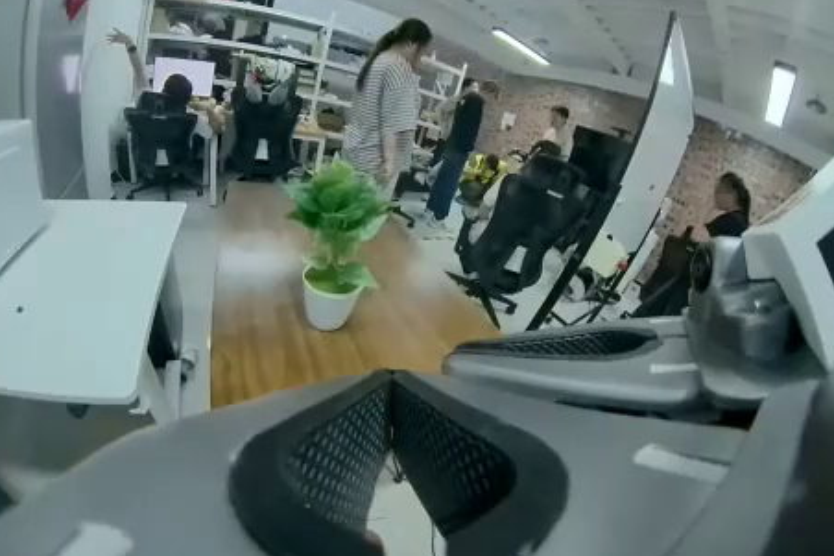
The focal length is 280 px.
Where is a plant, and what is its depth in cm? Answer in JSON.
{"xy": [340, 207], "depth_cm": 41.9}
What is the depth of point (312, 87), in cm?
306.0
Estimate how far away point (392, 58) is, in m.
1.297
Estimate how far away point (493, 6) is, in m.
3.356
